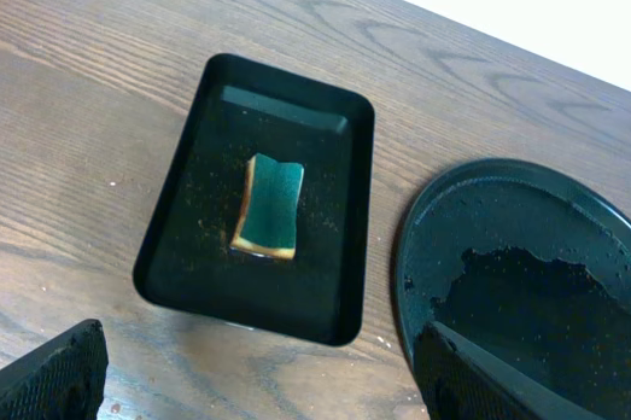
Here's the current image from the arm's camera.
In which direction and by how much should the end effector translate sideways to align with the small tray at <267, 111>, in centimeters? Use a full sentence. I need to move sideways to line up with the small tray at <267, 111>, and the move is 0.6 cm right.
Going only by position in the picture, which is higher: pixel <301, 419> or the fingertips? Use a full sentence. In the picture, the fingertips appear higher than pixel <301, 419>.
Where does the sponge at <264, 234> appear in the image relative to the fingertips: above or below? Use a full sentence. In the image, the sponge at <264, 234> is above the fingertips.
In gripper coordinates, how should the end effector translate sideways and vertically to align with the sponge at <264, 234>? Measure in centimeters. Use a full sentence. In the gripper frame, pointing the fingers straight at the sponge at <264, 234> calls for a shift of 0.3 cm right and 10.3 cm down.
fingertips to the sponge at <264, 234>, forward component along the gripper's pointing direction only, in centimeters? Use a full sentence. The forward offset of the sponge at <264, 234> from the gripper's fingertips along the gripper's axis is 22.5 cm.
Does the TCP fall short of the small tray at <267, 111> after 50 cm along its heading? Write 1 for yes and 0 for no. 0
